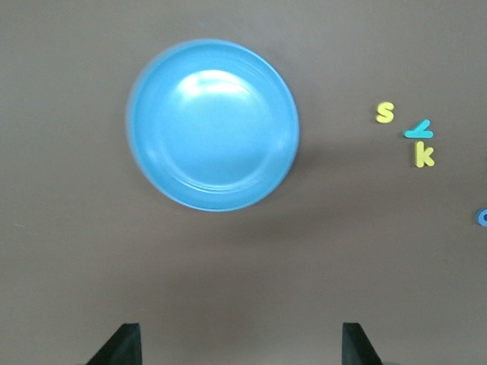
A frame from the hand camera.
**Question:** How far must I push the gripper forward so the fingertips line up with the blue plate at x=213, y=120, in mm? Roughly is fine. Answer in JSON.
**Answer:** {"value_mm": 259}

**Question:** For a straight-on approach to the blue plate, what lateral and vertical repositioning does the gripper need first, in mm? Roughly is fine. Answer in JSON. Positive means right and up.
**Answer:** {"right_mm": -51, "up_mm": 137}

